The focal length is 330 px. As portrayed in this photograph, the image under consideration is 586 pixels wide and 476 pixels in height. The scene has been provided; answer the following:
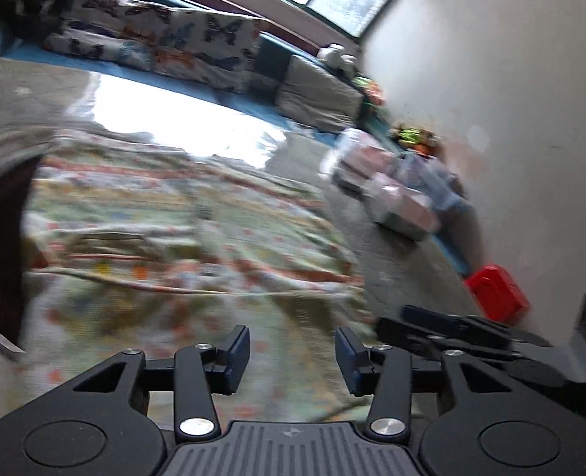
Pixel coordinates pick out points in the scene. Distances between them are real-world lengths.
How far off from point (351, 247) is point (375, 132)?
1.963m

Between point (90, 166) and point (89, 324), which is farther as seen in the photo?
point (90, 166)

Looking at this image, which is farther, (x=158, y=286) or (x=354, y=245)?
(x=354, y=245)

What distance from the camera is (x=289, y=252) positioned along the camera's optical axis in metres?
0.321

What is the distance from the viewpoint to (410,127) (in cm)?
212.9

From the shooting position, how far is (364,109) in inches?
87.61

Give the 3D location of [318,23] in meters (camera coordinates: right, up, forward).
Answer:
(0.216, 1.822, 2.330)

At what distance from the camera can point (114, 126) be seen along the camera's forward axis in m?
0.324

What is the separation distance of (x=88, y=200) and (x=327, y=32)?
111.43 inches

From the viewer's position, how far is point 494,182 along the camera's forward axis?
161.1cm

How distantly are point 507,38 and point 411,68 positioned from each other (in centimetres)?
82.7

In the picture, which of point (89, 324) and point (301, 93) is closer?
point (89, 324)

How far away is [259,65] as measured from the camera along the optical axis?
1774mm

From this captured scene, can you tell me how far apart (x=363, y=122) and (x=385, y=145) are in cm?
34.0

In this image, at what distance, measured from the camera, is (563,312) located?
1181 mm

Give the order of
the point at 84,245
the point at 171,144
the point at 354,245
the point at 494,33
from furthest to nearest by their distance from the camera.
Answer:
the point at 494,33, the point at 354,245, the point at 171,144, the point at 84,245

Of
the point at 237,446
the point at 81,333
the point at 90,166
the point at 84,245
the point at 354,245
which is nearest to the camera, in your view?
the point at 237,446

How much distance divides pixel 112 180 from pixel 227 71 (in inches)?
64.07

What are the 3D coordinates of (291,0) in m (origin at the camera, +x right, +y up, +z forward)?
(-0.016, 1.998, 2.207)

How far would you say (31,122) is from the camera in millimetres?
250

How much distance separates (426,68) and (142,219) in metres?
2.455

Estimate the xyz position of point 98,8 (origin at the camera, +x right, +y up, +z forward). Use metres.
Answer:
(-0.961, 1.161, 1.109)

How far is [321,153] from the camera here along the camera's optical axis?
2.021 ft
